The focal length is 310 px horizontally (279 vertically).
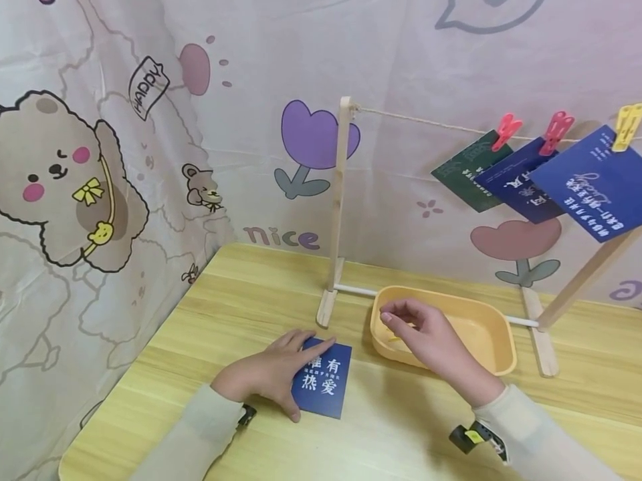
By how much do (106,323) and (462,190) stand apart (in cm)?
62.0

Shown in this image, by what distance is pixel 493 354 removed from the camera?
0.608m

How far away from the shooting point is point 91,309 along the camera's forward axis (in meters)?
0.469

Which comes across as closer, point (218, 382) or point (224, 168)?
point (218, 382)

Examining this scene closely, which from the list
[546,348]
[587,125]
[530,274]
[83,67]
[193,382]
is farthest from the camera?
[530,274]

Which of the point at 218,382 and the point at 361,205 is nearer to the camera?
the point at 218,382

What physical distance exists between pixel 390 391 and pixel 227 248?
21.15 inches

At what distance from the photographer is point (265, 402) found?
534mm

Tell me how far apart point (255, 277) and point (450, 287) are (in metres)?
0.454

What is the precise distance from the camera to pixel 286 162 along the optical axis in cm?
61.0

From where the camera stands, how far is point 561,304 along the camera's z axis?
1.926 feet

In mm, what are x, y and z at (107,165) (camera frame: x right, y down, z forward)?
(-324, -127, 448)

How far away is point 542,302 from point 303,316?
1.686 feet

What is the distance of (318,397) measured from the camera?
1.768ft

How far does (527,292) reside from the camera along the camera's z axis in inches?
28.19

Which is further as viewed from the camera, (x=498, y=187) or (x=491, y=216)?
(x=491, y=216)

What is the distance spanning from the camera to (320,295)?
0.703m

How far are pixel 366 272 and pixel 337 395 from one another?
32.2cm

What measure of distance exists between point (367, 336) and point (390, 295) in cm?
10.5

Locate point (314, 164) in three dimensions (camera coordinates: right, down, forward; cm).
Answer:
(-1.3, -16.2, 59.5)

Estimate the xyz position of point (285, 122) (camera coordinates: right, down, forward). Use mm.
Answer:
(-63, -232, 545)

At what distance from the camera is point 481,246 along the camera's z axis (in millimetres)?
660

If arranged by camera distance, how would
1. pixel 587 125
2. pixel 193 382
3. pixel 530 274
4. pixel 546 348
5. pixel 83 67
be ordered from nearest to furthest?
1. pixel 83 67
2. pixel 587 125
3. pixel 193 382
4. pixel 546 348
5. pixel 530 274
